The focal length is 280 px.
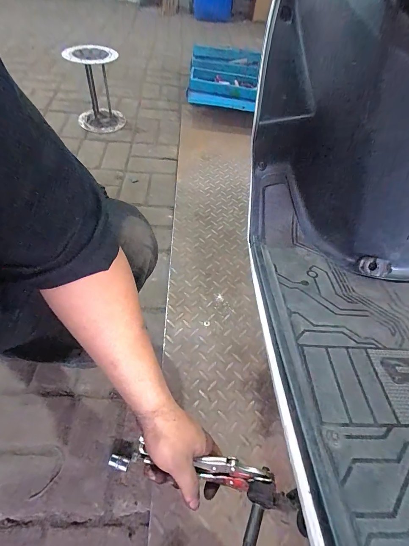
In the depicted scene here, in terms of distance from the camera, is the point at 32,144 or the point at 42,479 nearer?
the point at 32,144

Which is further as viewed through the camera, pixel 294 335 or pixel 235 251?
pixel 235 251

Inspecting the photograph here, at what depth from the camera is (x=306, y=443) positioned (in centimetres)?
25.2

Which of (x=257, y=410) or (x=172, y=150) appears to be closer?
(x=257, y=410)

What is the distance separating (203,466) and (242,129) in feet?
4.59

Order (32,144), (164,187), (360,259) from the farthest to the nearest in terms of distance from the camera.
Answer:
1. (164,187)
2. (360,259)
3. (32,144)

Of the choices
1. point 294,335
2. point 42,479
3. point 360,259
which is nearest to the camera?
point 294,335

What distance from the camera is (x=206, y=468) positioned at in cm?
34.8

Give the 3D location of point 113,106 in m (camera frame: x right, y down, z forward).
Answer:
(-0.456, -0.830, 1.390)

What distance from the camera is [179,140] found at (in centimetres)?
130.8

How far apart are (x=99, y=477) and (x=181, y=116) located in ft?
4.99

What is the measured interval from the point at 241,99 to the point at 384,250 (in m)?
1.17

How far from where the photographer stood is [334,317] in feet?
1.17

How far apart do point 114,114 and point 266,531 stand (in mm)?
1615

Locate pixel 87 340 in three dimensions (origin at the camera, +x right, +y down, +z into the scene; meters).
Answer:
(-0.139, 0.080, 0.329)

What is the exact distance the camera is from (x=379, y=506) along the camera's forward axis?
22.1cm

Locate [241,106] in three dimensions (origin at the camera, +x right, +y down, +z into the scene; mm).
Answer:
(170, -772, 1290)

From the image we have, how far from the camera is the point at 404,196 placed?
0.37m

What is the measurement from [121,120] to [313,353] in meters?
1.43

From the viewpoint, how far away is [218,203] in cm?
104.5

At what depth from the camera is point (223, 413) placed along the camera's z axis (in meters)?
0.62

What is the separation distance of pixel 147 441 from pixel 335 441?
20.3 cm

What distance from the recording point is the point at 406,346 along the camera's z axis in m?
0.33
